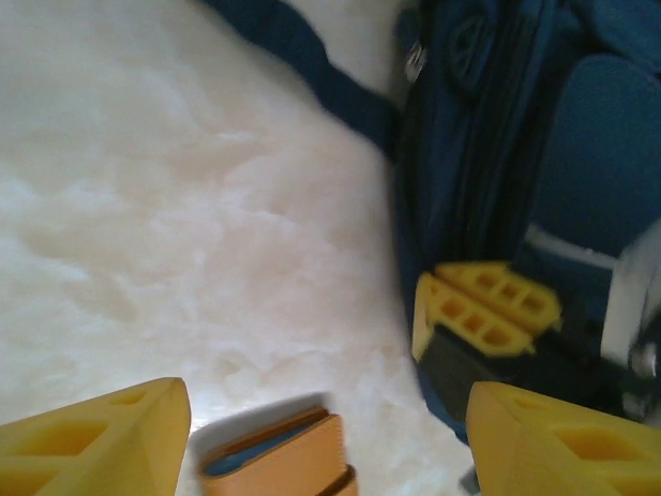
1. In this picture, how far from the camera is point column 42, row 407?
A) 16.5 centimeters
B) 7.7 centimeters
A)
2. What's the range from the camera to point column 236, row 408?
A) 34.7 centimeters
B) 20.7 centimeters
B)
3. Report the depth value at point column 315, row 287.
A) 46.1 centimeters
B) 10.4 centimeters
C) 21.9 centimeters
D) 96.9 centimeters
C)
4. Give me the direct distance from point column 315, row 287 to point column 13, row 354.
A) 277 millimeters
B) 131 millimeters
B)
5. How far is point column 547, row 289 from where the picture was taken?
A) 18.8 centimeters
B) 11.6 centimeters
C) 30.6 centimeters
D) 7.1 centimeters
A)
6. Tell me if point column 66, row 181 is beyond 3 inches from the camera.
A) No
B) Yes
B)
